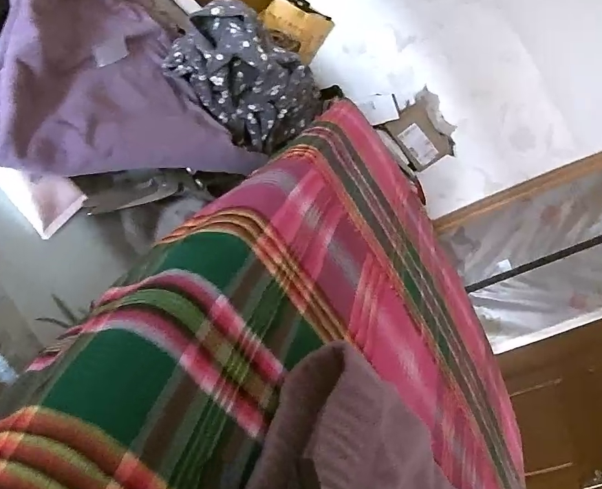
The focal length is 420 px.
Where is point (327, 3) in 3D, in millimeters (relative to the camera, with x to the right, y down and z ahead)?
(112, -878, 1331)

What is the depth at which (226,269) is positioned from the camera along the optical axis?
0.177 metres

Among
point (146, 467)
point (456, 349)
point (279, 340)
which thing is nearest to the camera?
point (146, 467)

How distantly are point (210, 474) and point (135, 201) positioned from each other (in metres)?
0.259

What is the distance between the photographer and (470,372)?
0.484 meters

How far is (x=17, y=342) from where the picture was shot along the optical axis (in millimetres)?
192

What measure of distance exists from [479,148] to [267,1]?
84.5 cm

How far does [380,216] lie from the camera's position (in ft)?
1.313

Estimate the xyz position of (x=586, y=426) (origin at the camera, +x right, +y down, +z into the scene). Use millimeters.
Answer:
(1019, 540, 1125)

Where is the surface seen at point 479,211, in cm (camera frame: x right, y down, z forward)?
(65.7, -15.4, 147.5)

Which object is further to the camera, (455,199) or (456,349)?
(455,199)

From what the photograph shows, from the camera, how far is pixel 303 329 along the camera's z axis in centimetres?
20.6

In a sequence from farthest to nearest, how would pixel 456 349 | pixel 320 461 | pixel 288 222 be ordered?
pixel 456 349, pixel 288 222, pixel 320 461

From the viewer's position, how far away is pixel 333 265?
266mm

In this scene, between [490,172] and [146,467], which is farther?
[490,172]

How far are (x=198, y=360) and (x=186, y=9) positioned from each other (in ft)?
1.986

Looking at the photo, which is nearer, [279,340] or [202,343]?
[202,343]

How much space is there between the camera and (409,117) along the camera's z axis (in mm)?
1293

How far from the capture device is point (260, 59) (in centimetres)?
35.7

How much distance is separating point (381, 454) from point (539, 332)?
208.5 cm

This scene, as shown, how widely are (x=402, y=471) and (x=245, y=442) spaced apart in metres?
0.075

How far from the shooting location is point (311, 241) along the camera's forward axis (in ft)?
0.840

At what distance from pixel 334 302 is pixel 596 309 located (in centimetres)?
205.9
